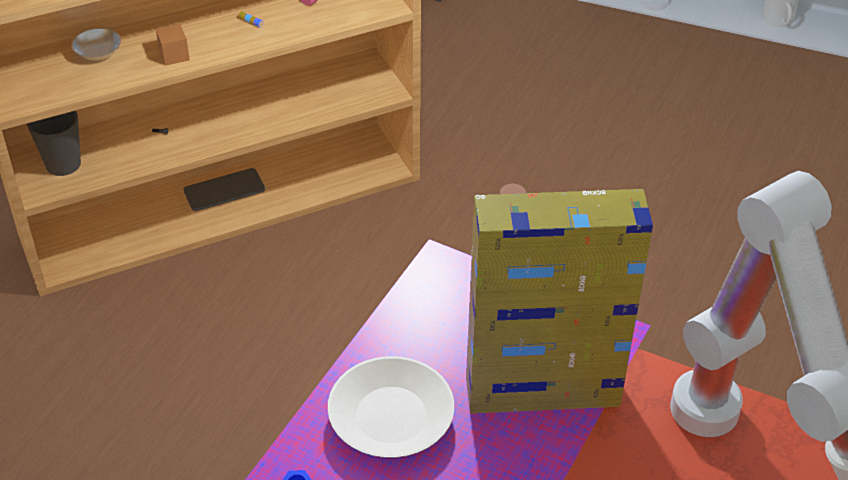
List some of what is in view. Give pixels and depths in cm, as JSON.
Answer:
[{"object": "box", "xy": [554, 298], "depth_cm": 144.8}]

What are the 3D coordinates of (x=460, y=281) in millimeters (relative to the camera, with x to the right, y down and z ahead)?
(48, 54, 1738)

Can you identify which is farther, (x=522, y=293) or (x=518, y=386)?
(x=518, y=386)

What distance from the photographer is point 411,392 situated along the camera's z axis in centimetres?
160.2

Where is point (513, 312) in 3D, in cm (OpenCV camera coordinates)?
(9.9, 8.0, 146.0)

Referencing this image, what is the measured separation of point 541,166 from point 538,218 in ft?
4.75

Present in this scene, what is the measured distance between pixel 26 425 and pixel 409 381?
3.287 feet

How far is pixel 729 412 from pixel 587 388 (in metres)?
0.17

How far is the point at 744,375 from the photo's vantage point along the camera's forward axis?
95.21 inches

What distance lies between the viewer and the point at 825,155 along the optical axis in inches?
112.17

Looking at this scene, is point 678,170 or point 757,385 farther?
point 678,170

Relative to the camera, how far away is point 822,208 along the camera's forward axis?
1300 millimetres

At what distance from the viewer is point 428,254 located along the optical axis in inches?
69.78

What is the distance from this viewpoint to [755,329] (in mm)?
1469

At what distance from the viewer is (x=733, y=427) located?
156.8 centimetres

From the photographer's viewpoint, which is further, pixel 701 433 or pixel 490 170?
pixel 490 170

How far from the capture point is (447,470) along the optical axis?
152.7cm

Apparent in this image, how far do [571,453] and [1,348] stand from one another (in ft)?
4.32
